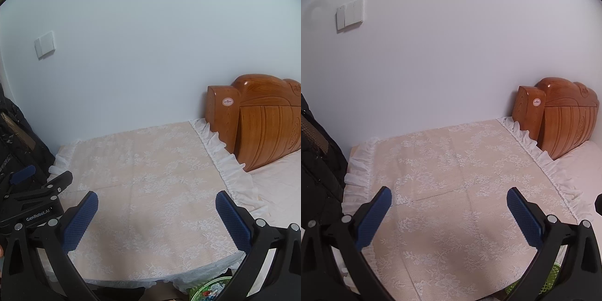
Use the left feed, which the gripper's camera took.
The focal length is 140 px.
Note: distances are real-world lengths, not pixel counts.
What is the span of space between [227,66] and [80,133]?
77.2cm

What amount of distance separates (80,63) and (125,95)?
0.248 metres

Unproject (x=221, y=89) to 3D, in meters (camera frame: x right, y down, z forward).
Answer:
(0.291, -0.254, 0.504)

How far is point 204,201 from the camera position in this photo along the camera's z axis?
36.4 cm

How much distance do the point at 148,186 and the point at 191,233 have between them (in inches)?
7.70

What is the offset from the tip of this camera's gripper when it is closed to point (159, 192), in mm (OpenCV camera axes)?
(19, 87, 283)

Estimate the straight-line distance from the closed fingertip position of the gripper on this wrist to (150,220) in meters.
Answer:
0.265

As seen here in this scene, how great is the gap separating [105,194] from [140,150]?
0.718 ft

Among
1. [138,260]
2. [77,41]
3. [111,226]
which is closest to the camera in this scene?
[138,260]

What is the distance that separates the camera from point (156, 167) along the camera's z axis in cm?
48.9

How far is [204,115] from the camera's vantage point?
26.18 inches

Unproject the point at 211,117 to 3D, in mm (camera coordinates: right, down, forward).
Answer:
(265, -146, 575)

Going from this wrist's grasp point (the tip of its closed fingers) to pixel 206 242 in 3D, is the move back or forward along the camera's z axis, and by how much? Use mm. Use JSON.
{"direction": "forward", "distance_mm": 148}

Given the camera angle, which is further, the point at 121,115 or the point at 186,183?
the point at 121,115

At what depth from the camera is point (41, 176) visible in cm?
43.0

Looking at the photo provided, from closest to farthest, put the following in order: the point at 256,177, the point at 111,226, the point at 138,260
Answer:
the point at 138,260
the point at 111,226
the point at 256,177

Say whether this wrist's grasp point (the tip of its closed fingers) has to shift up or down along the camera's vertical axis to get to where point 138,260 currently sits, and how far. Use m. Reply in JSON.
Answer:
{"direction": "down", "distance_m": 0.223}

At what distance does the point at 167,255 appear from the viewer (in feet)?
0.883

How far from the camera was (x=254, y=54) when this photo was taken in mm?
451

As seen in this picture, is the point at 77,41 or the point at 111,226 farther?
the point at 77,41

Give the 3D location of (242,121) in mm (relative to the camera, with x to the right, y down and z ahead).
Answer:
(420, -135, 550)

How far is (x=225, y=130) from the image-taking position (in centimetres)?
57.9

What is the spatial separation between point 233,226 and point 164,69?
58.2cm

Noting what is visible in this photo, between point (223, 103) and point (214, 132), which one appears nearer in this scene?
point (223, 103)

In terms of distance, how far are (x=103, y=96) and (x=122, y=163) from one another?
296 mm

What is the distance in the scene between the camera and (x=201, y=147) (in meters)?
0.535

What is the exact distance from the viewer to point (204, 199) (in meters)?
0.371
